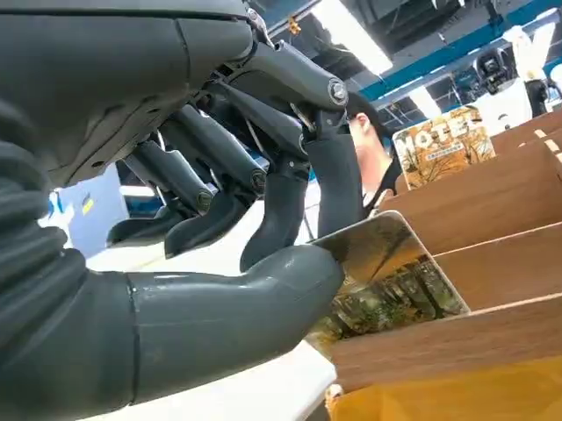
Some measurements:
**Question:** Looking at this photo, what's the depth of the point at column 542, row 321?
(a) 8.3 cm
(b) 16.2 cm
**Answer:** a

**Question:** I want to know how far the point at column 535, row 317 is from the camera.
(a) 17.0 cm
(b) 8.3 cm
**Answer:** b

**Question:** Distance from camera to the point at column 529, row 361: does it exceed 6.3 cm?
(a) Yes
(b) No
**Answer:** a

